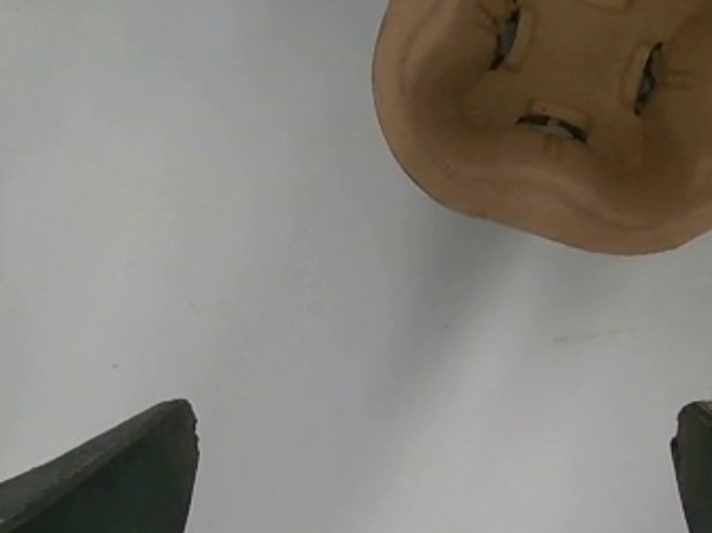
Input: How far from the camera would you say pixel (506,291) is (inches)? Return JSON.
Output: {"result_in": 11}
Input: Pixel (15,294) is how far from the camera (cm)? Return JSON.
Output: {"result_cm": 31}
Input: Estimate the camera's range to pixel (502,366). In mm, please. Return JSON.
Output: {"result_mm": 288}
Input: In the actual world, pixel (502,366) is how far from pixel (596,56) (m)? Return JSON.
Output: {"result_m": 0.11}
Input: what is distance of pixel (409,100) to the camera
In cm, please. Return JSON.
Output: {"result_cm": 22}
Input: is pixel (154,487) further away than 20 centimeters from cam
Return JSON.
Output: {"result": false}
